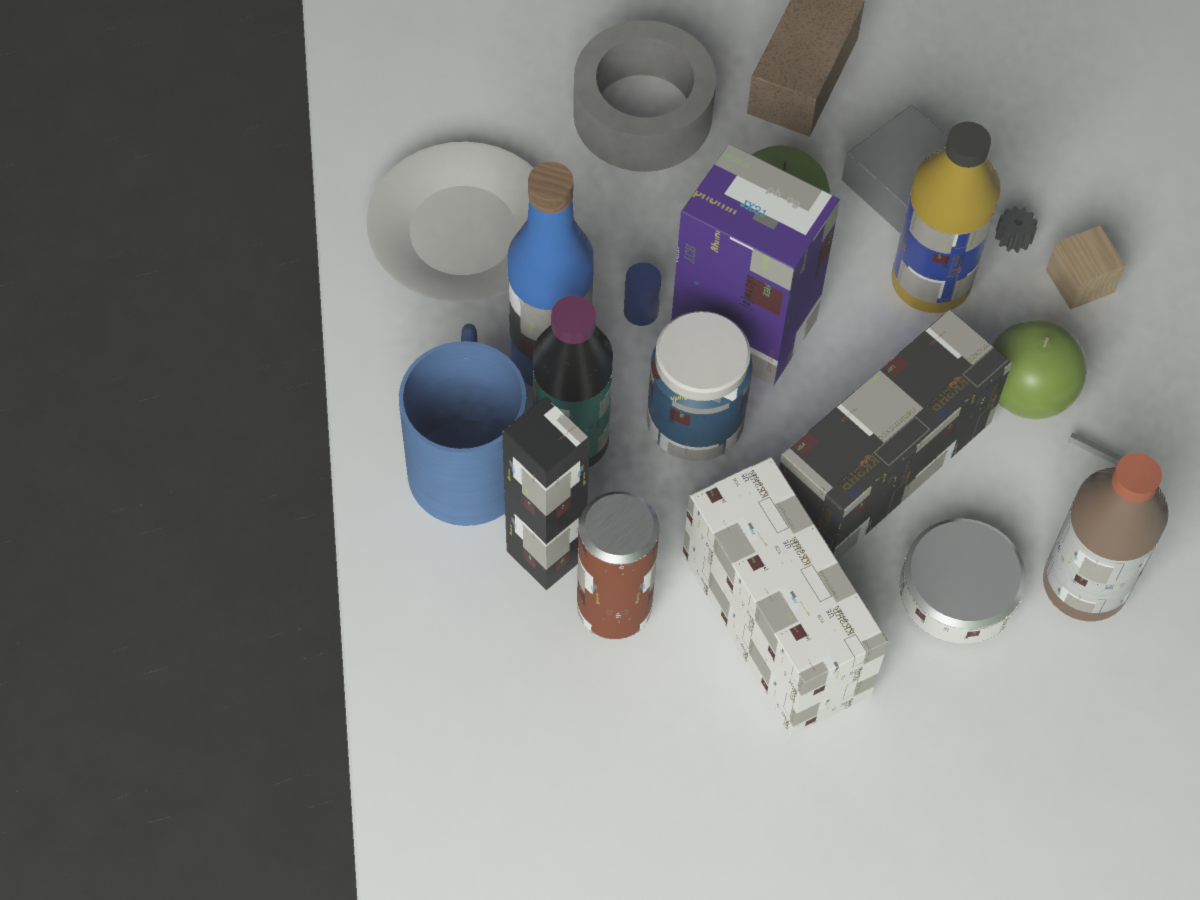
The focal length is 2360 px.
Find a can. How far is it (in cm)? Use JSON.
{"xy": [616, 564], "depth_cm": 153.9}
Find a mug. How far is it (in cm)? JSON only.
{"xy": [459, 415], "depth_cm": 172.1}
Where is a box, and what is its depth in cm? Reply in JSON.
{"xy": [756, 255], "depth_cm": 161.7}
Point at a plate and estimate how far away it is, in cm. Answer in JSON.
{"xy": [450, 220], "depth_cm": 180.9}
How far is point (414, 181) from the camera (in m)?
1.816
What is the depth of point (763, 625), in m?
1.567
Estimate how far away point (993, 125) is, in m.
1.865
